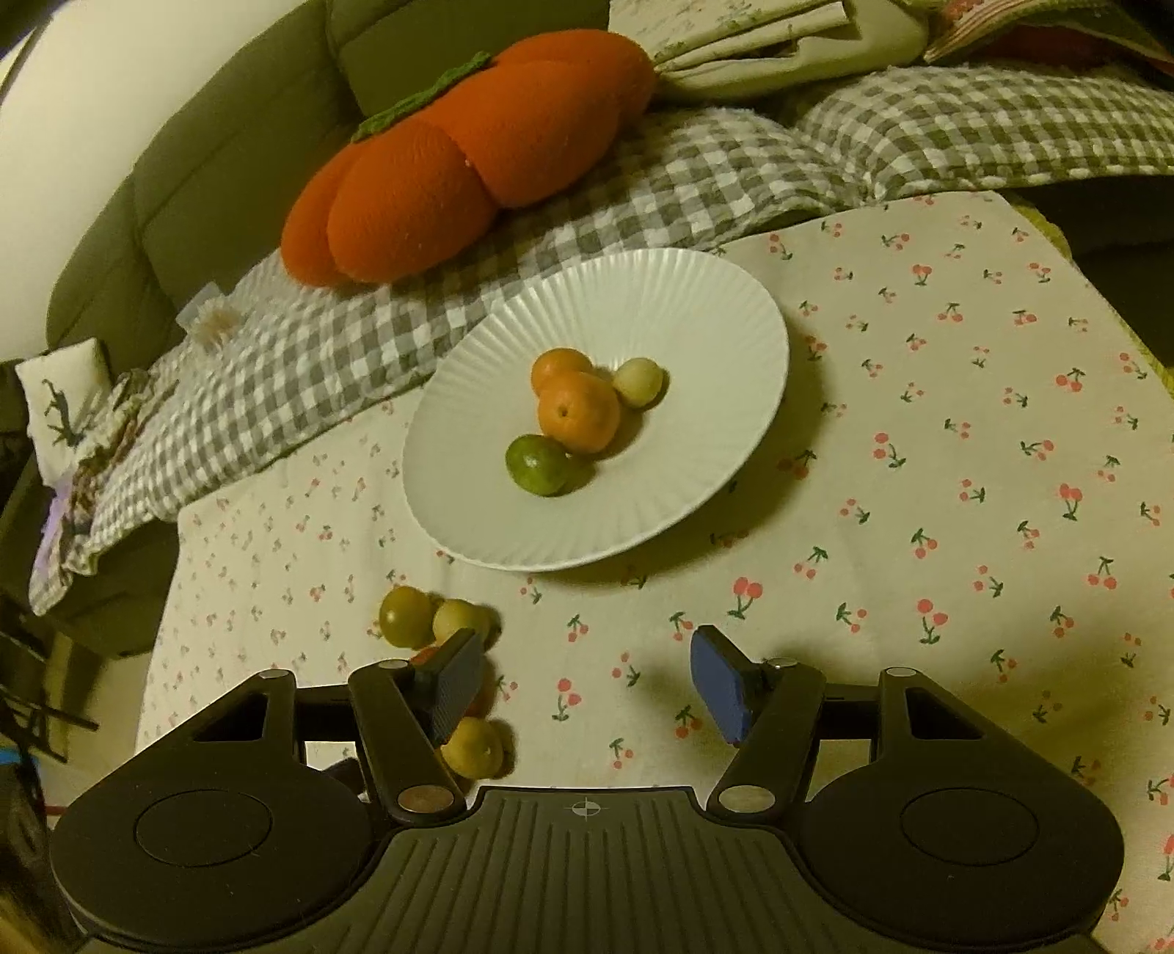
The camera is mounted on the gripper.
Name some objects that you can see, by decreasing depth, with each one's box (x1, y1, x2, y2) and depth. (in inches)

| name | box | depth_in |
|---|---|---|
| checkered blanket | [30, 109, 853, 613] | 16.4 |
| orange pumpkin cushion | [281, 140, 371, 287] | 14.2 |
| orange pumpkin cushion | [495, 29, 657, 125] | 12.4 |
| orange pumpkin cushion | [327, 114, 498, 284] | 12.3 |
| orange pumpkin cushion | [418, 61, 619, 208] | 11.7 |
| orange fruit | [531, 348, 594, 395] | 11.4 |
| yellow-green fruit | [611, 357, 664, 409] | 10.9 |
| yellow-green fruit | [379, 586, 433, 650] | 10.3 |
| white plate | [404, 249, 789, 572] | 10.3 |
| orange fruit | [538, 371, 621, 454] | 10.3 |
| green lime | [505, 434, 572, 496] | 10.1 |
| yellow-green fruit | [432, 599, 490, 644] | 9.8 |
| yellow-green fruit | [440, 717, 504, 780] | 8.3 |

